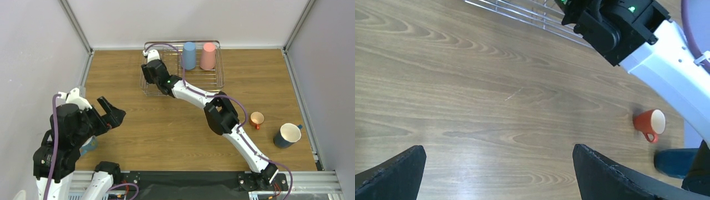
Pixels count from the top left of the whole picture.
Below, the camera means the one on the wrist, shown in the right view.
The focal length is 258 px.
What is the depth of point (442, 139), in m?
0.425
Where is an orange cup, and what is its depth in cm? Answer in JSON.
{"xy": [649, 123], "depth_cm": 63.0}
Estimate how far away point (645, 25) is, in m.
0.293
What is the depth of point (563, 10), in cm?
33.4
